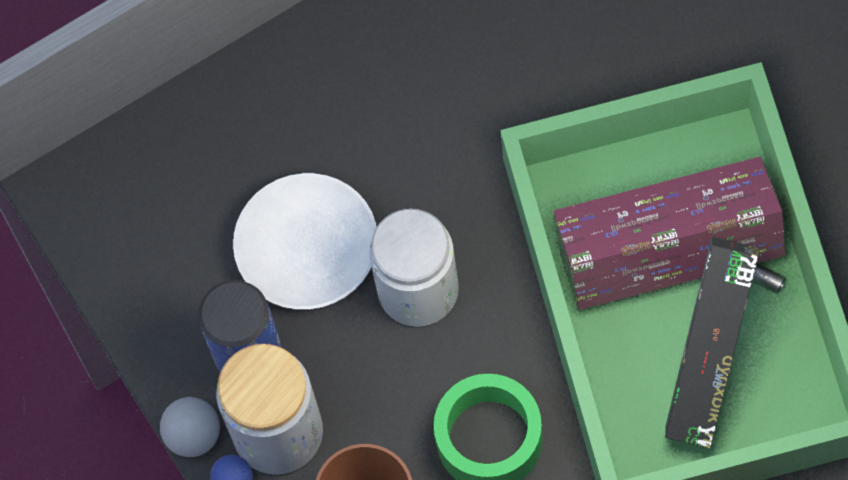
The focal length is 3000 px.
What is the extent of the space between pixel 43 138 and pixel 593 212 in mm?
550

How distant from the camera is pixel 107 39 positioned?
2.854 meters

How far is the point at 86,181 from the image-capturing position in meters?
2.969

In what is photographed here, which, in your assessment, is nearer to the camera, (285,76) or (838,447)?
(838,447)

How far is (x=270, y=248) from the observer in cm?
292.8

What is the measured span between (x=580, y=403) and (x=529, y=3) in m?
0.452

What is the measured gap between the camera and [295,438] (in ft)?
9.072

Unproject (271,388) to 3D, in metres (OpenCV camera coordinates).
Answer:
(-0.138, 0.135, 2.724)

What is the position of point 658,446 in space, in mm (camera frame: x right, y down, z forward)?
(222, 195, 2835)

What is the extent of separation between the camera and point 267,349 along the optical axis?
273.8 cm

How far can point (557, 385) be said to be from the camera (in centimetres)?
286.5

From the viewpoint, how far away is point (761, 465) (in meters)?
2.772

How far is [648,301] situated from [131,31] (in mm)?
559

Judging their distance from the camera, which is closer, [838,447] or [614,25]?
[838,447]

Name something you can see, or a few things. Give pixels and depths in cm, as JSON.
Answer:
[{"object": "can", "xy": [235, 320], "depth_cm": 277.8}]

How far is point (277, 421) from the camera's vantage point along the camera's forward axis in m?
2.714

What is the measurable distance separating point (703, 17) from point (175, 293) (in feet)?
1.943
